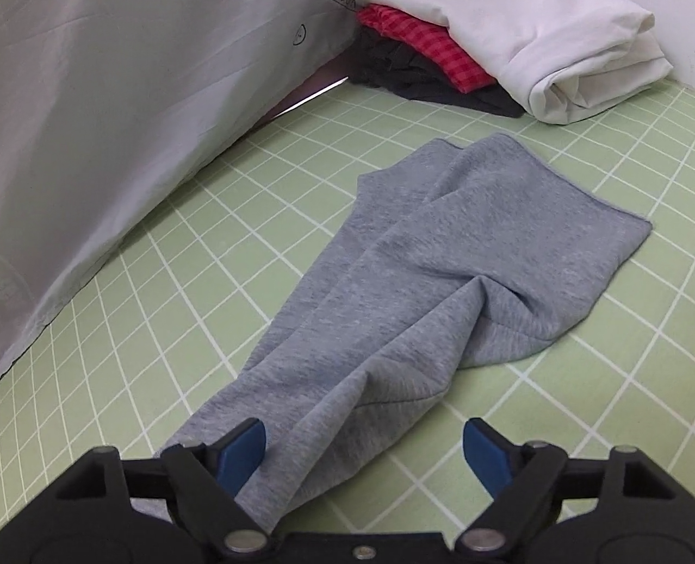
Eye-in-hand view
Q1. How long would a straight line from point 343,186 to point 503,519 be? (in cm)
A1. about 30.6 cm

Q2. How long would a straight line from point 405,275 to point 527,437 be? (in cm)
A2. about 11.5 cm

Q3. How long would a straight line from point 226,206 to point 281,45 be? (in cm)
A3. about 18.8 cm

